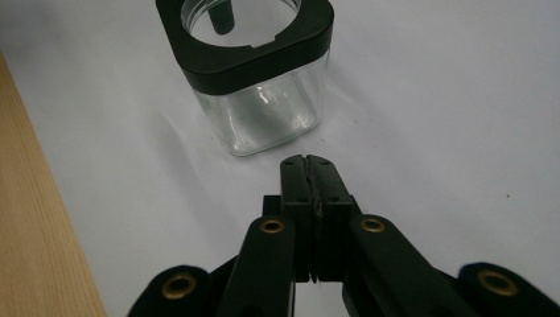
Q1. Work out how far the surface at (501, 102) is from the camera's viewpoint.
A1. It's roughly 0.194 m from the lens.

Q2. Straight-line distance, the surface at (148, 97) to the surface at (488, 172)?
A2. 0.235 m or so.

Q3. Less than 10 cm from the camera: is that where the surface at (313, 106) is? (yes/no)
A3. No

